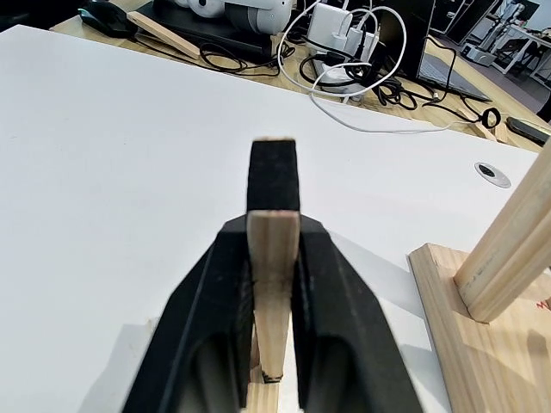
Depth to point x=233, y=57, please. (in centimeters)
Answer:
about 50.1 centimeters
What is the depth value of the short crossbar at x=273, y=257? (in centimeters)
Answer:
about 6.5 centimeters
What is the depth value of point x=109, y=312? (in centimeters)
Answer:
about 17.1 centimeters
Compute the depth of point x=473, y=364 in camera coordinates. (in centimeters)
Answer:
about 17.6 centimeters
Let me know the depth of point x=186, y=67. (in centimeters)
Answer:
about 41.7 centimeters
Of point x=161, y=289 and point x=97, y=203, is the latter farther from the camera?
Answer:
yes
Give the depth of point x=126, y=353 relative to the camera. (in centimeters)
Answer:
about 15.9 centimeters
